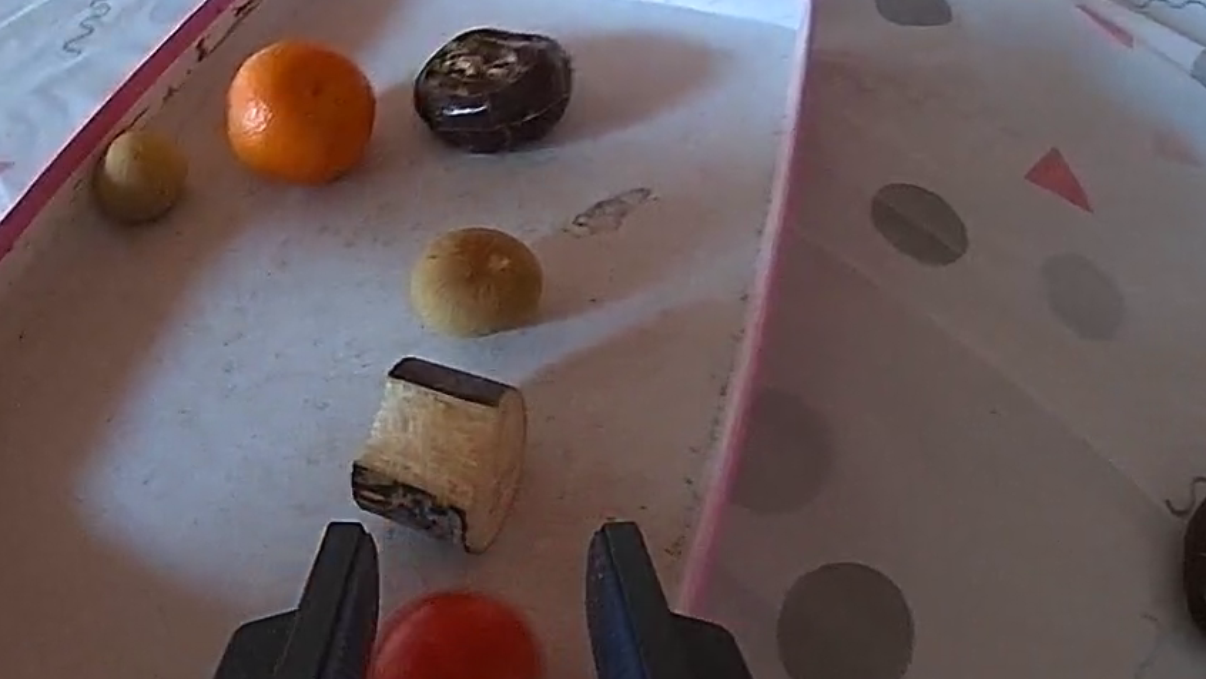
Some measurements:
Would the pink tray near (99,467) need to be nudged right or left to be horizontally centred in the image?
Right

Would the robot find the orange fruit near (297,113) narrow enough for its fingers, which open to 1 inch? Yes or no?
No

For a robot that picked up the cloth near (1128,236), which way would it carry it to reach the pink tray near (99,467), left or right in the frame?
Left

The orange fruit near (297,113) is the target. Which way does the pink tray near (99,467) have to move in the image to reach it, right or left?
Right

